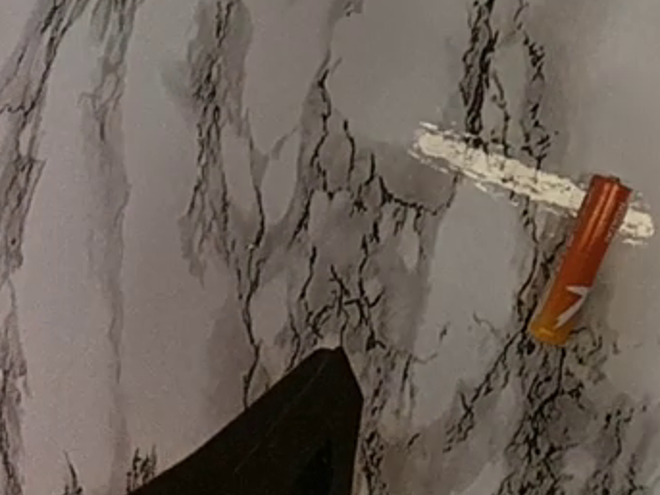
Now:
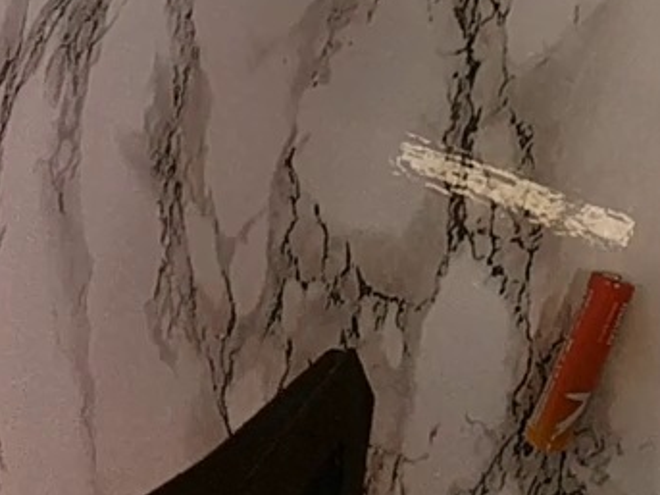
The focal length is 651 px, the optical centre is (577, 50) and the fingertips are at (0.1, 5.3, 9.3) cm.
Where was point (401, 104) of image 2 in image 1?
[426, 29]
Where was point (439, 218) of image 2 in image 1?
[457, 130]
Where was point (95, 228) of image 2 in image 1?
[134, 154]
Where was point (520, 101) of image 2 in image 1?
[533, 25]
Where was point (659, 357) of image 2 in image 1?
[652, 258]
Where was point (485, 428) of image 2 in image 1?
[492, 327]
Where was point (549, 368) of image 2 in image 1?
[553, 267]
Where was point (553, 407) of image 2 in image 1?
[554, 302]
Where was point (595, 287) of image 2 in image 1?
[596, 189]
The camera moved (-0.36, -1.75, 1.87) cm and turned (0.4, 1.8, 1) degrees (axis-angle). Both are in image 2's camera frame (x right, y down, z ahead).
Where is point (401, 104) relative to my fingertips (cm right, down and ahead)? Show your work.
Match in image 1: (426, 29)
Lens distortion: small
Corrected for the turn = (426, 29) rotated by (-0.4, -1.8, -1) degrees = (404, 36)
Shift in y = 36 - 104 = -68 px
Pixels from centre = 36 - 50 = -14 px
Depth = (focal length * move down - pixels from centre * move ahead) / shift = (651 * (-1.75) - (-14) * 1.87) / (-68) = (-1139.25 - (-26.18)) / (-68) = -1113.07 / (-68) = 16.4 cm
Right of the camera = (x - centre x) * depth / focal length = (401 - 577) * 16.4 / 651 = -4.4 cm
Down from the camera = (y - centre y) * depth / focal length = (104 - 50) * 16.4 / 651 = 1.4 cm
From the fingertips = (right, down, depth) - fingertips = (-4.4, 1.4, 16.4) - (0.1, 5.3, 9.3) = (-4.5, -3.9, 7.1) cm
Is that point where the fingertips would close? no
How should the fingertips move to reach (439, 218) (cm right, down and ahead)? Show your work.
Match in image 1: (457, 130)
Lens distortion: small
Corrected for the turn = (457, 130) rotated by (-0.4, -1.8, -1) degrees = (437, 137)
Shift in y = 137 - 218 = -81 px
Pixels from centre = 137 - 50 = 87 px
Depth = (focal length * move down - pixels from centre * move ahead) / shift = (651 * (-1.75) - 87 * 1.87) / (-81) = (-1139.25 - 162.69) / (-81) = -1301.94 / (-81) = 16.1 cm
Right of the camera ~ -3.5 cm
Down from the camera ~ 4.3 cm
From the fingertips = (right, down, depth) - fingertips = (-3.5, 4.3, 16.1) - (0.1, 5.3, 9.3) = (-3.6, -1.0, 6.8) cm
Is that point where the fingertips would close? no
